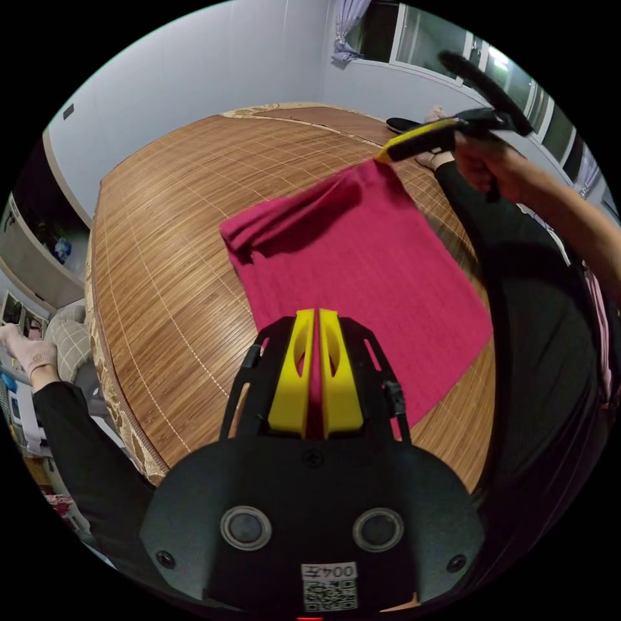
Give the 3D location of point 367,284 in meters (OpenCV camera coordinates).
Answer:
(0.069, -0.040, 0.219)

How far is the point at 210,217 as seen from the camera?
261mm

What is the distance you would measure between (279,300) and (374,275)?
12.4 centimetres

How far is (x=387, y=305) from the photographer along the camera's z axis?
0.210 m

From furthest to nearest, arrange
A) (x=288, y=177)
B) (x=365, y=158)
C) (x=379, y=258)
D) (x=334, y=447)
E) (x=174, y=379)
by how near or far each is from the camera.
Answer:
(x=365, y=158)
(x=288, y=177)
(x=379, y=258)
(x=174, y=379)
(x=334, y=447)

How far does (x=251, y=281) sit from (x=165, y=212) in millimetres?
298

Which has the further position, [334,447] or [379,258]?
[379,258]

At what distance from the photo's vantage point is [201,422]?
151 mm

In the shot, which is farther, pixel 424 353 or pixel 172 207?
pixel 172 207

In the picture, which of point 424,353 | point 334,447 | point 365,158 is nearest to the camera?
point 334,447

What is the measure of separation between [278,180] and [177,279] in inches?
11.10

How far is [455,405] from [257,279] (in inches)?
11.96

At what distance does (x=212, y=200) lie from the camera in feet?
0.919

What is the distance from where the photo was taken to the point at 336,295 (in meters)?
0.214

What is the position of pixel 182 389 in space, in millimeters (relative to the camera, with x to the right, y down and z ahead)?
(-143, 80, 161)

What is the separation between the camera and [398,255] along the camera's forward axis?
0.788 feet

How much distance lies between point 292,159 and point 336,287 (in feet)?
1.314

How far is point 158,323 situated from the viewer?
0.605 feet

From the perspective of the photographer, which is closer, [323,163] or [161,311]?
[161,311]

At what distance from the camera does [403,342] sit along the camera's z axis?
0.195 meters

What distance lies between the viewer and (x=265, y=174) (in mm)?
325

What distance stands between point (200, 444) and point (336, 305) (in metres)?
0.218

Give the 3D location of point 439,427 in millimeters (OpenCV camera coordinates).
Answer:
(159, 138, 169)
